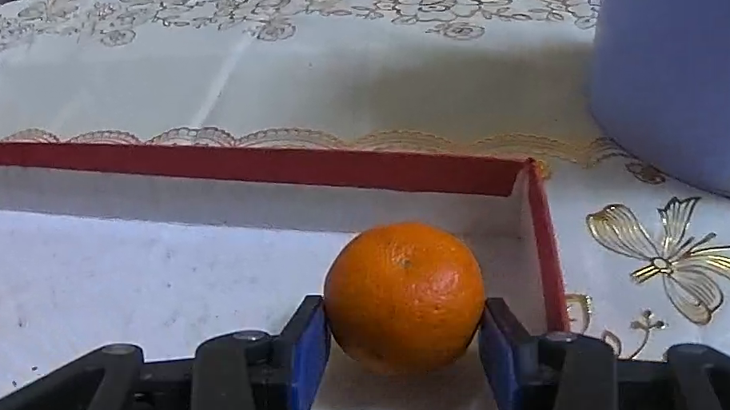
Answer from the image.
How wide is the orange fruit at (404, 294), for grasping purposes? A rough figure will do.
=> 4 cm
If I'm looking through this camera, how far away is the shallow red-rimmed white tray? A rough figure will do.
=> 21 cm
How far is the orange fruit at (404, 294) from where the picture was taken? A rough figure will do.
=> 13 cm
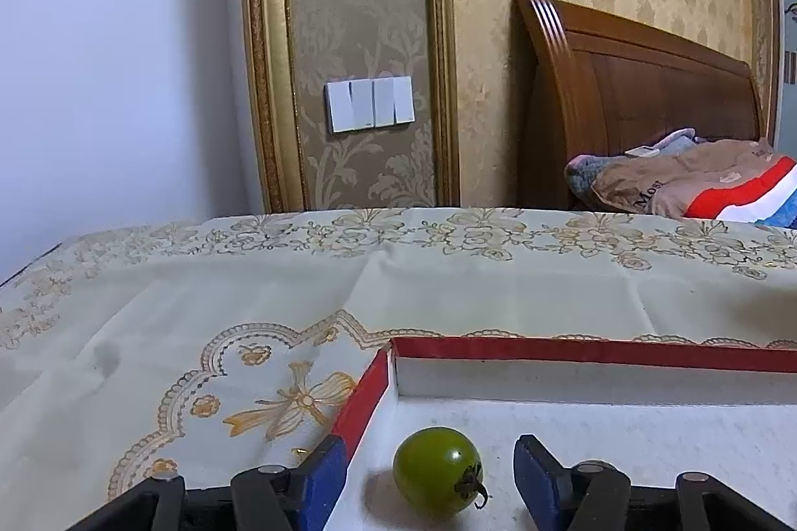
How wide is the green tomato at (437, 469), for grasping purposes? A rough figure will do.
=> 3 cm
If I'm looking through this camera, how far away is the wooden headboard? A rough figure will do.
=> 110 cm
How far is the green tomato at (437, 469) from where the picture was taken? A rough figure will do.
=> 17 cm
